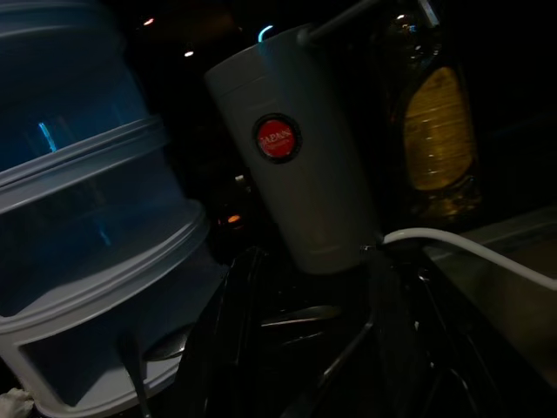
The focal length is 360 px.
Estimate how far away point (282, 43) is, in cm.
30.6
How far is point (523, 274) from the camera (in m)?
0.337
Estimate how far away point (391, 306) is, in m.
0.081
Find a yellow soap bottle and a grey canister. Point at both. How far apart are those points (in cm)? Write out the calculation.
Yellow soap bottle: at (439, 131), depth ≈ 39.8 cm
Grey canister: at (296, 174), depth ≈ 34.4 cm
Gap across the image ≈ 17.1 cm
Depth gap = 39.8 - 34.4 = 5.4 cm
Distance = sqrt(gap across the image^2 + depth gap^2) = sqrt(17.1^2 + 5.4^2) = 17.9 cm
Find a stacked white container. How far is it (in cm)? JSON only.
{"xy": [79, 226], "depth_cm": 41.6}
